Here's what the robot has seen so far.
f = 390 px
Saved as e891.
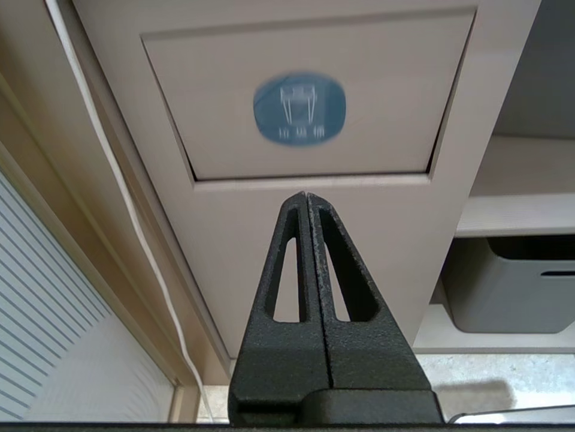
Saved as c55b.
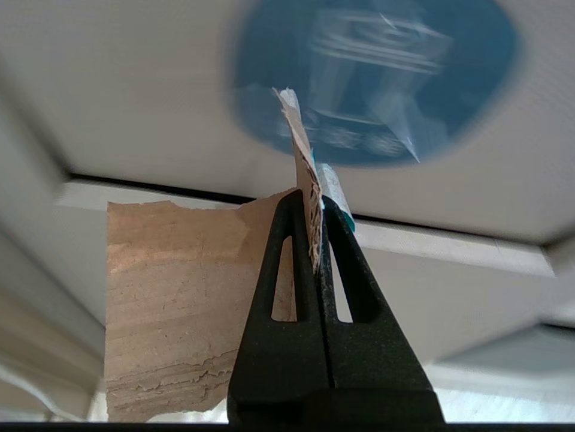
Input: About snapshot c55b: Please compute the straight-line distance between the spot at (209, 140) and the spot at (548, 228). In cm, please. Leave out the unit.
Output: 19.7
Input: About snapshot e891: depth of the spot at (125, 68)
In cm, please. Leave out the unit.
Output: 40.5
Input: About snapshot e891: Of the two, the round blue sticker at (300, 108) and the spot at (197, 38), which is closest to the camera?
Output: spot at (197, 38)
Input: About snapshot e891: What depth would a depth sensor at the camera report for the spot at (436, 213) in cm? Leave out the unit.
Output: 52.4
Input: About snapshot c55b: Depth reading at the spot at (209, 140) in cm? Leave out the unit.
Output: 18.5
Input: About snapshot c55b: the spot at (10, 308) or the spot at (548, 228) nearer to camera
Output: spot at (548, 228)
